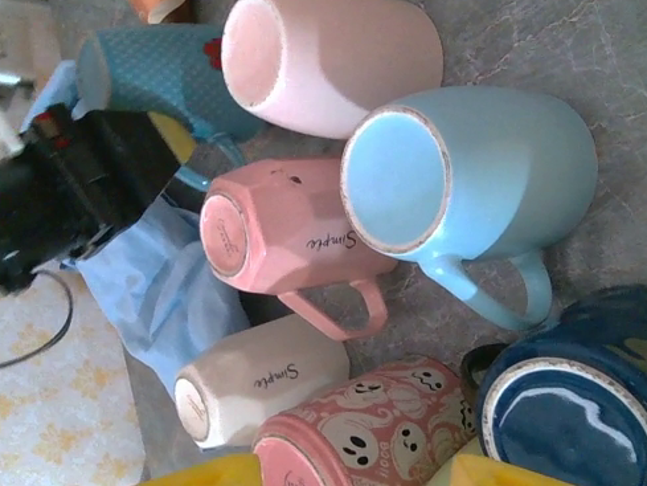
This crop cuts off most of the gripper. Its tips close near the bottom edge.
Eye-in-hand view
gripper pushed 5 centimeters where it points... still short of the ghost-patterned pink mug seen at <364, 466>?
Yes
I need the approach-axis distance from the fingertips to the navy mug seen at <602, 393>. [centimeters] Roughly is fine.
7 centimeters
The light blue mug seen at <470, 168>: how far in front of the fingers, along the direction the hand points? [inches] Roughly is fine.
5 inches
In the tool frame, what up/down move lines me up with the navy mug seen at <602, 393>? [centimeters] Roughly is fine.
4 centimeters down
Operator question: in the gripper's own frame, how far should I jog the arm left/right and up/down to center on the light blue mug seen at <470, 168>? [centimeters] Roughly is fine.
4 centimeters right, 3 centimeters up
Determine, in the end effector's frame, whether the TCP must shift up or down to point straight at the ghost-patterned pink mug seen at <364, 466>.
Down
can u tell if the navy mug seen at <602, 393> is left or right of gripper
Right
